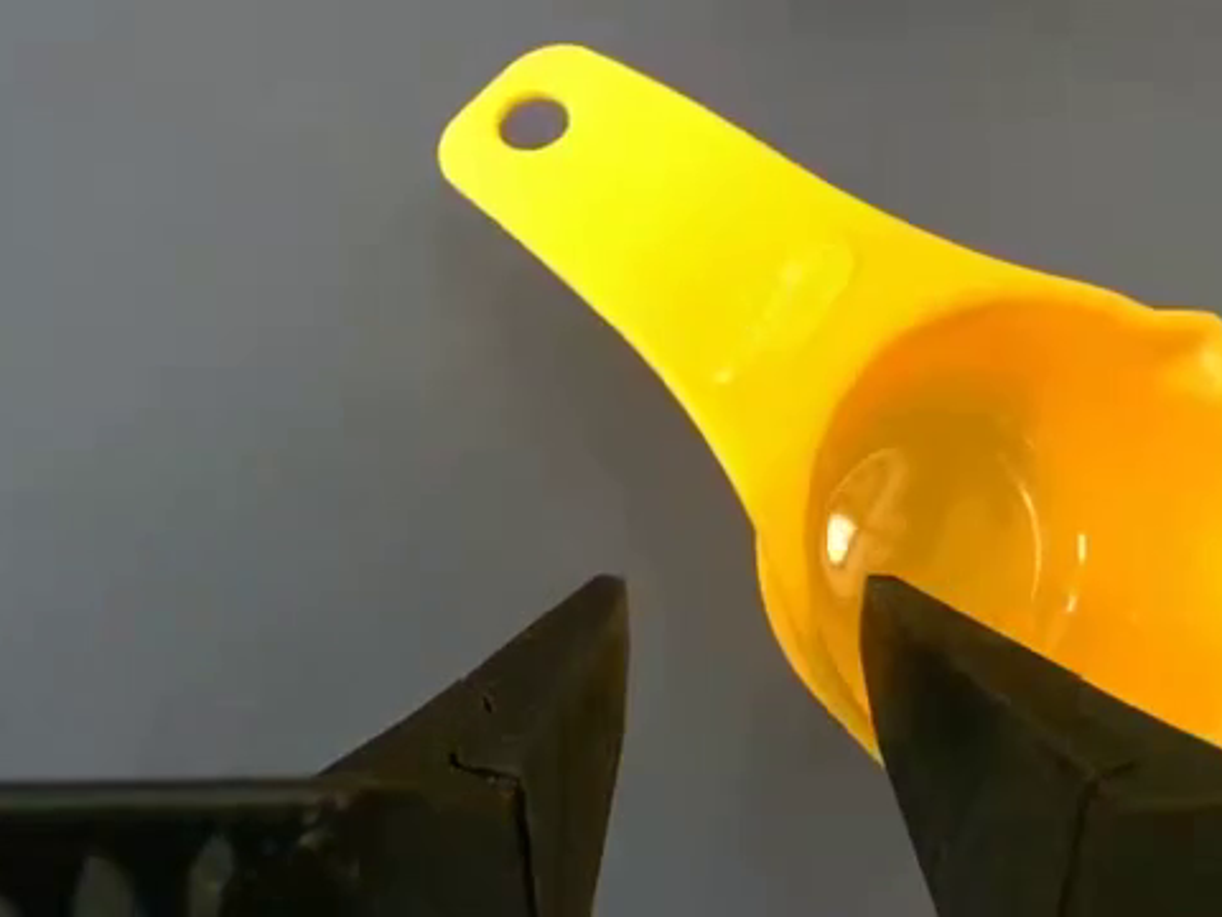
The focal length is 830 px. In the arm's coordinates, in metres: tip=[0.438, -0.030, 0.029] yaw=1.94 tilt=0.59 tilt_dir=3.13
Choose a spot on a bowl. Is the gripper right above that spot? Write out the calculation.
Bowl: at (1047, 510)
Spot straight below the gripper: (747, 610)
Error right in the image ≈ 0.050 m
Error up in the image ≈ 0.015 m
Image right, in the arm's axes = (cos(yaw), sin(yaw)) = (cos(1.94), sin(1.94)) = (-0.361, 0.933)
Image up, in the arm's axes = (-sin(yaw), cos(yaw)) = (-0.933, -0.361)
Move = error right * image right + error up * image up = 0.050 * (-0.361, 0.933) + 0.015 * (-0.933, -0.361) = (-0.032, 0.041) m
Goal = tip + move = (0.438, -0.030) + (-0.032, 0.041) = (0.406, 0.011) m
Length of the move = sqrt((-0.032)^2 + 0.041^2) = 0.052 m
Lined up (within 0.02 m)? 0.052 >= 0.02, so no
